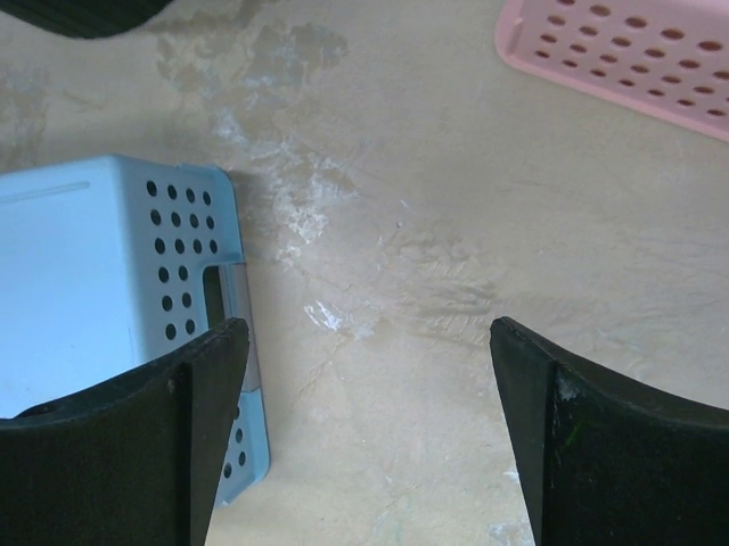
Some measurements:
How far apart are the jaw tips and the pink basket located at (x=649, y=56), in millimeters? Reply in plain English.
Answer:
Measured at the fingertips, my distance to the pink basket located at (x=649, y=56) is 174 mm.
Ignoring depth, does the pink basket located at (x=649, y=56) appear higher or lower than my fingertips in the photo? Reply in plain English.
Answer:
The pink basket located at (x=649, y=56) is higher in the photo.
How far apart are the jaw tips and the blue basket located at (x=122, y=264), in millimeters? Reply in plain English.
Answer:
Measured at the fingertips, my distance to the blue basket located at (x=122, y=264) is 130 mm.
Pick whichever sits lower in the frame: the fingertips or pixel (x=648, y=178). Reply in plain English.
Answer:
In the frame, the fingertips appear lower than pixel (x=648, y=178).
